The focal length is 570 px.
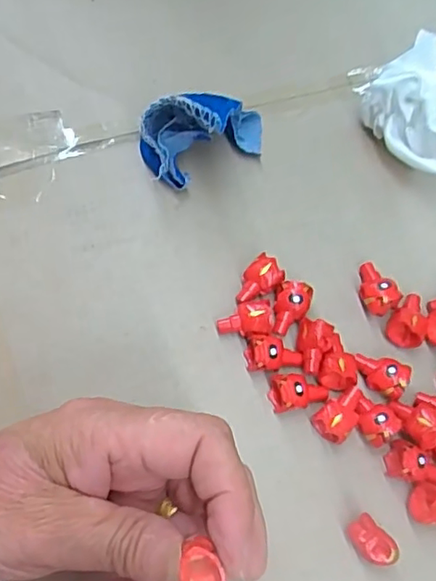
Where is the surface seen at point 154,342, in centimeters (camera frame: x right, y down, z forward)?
(-3.1, 2.5, 26.5)

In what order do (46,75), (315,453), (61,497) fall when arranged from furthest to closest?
(46,75)
(315,453)
(61,497)

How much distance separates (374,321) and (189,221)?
103 mm

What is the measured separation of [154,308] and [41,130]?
117mm

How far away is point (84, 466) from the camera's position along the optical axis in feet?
0.574

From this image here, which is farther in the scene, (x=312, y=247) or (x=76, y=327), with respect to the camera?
(x=312, y=247)

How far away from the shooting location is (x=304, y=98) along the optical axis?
0.343 metres

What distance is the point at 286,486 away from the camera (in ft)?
0.808

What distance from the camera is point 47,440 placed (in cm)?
17.4

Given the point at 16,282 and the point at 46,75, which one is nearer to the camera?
the point at 16,282

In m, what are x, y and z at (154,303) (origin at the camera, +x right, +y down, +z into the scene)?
(-0.032, 0.007, 0.272)

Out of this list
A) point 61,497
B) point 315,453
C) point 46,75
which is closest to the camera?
point 61,497

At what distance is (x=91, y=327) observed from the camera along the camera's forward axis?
0.860 ft

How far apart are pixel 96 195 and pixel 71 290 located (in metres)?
0.055

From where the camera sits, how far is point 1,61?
322mm

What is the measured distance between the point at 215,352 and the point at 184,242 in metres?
0.059

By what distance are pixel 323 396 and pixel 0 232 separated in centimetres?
17.6

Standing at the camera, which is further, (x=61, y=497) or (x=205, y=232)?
(x=205, y=232)

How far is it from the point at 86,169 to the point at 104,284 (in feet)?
0.223

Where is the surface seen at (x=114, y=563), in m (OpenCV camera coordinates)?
(-0.033, 0.088, 0.172)

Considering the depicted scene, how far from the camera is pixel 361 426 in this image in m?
0.255

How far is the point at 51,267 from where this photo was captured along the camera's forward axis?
273 mm

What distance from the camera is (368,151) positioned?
0.328m
